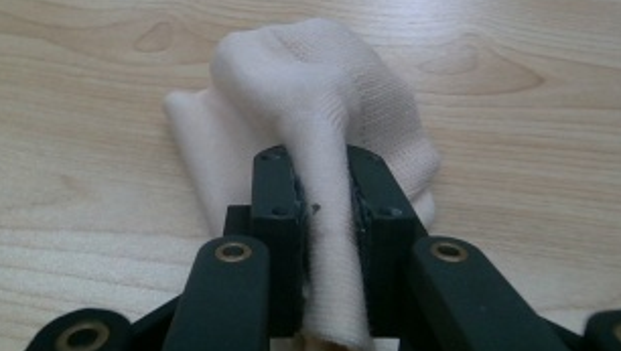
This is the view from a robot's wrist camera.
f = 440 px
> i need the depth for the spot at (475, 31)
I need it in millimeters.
151 millimeters
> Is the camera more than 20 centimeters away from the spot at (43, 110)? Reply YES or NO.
NO
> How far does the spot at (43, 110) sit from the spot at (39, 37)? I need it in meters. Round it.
0.03 meters
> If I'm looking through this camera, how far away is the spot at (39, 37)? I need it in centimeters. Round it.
14 centimeters
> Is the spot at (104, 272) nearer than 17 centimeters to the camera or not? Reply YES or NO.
YES
